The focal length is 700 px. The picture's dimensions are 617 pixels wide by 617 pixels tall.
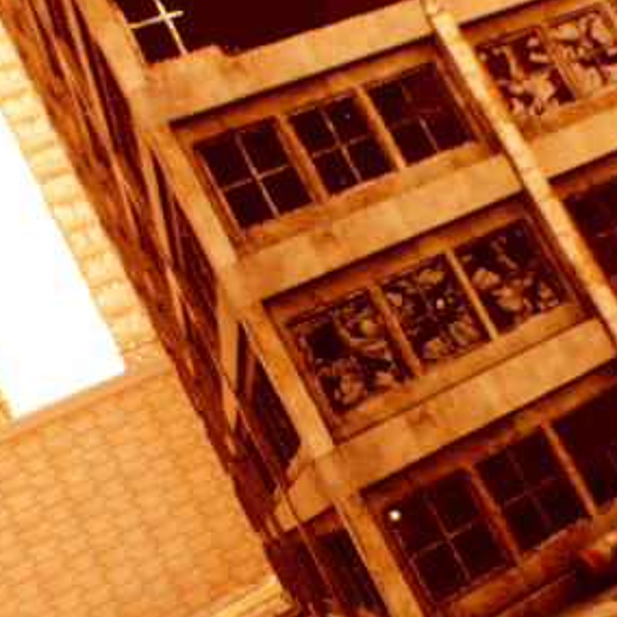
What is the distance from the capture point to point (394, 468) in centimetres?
936

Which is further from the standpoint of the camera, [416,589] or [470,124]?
[470,124]

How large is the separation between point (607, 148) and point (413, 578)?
25.2 feet

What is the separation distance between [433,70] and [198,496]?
45.2 m

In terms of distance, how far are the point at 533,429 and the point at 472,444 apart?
3.26 feet

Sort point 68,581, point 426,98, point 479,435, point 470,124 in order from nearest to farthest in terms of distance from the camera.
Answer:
point 479,435, point 470,124, point 426,98, point 68,581

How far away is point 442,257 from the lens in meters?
10.8

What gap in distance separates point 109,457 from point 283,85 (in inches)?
1812

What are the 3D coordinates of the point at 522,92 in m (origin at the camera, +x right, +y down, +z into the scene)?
(7.26, -7.05, 24.01)

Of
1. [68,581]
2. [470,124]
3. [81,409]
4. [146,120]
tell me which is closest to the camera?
[146,120]

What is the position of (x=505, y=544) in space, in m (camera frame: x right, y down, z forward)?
(2.79, 3.34, 9.25)

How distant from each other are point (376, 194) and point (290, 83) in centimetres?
217

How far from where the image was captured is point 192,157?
1085 centimetres

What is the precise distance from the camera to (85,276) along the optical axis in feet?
220

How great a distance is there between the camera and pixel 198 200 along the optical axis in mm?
10479

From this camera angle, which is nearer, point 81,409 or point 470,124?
point 470,124

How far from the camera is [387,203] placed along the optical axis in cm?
1081

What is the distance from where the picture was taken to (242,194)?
47.3 feet

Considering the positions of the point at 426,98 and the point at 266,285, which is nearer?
the point at 266,285

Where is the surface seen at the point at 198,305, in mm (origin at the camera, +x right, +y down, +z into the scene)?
(-2254, 30, 15124)

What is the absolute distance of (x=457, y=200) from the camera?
432 inches

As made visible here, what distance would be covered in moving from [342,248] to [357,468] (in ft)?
10.7

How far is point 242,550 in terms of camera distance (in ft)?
167
